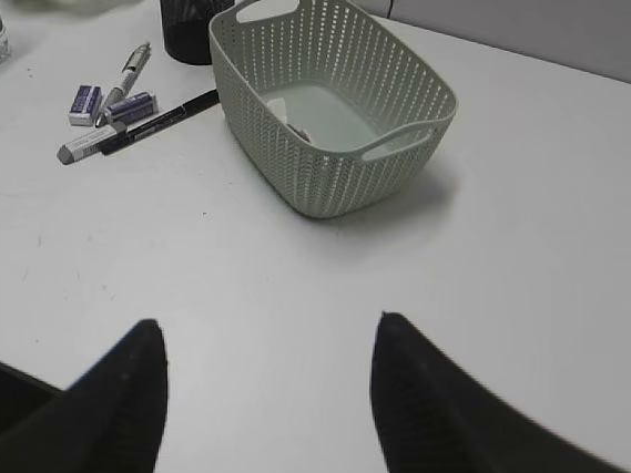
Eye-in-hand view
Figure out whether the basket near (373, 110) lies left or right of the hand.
right
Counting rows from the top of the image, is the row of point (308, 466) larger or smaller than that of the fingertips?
larger
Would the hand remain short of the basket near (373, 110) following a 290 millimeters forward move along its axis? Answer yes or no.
yes
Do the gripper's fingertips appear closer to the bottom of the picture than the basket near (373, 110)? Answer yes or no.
yes
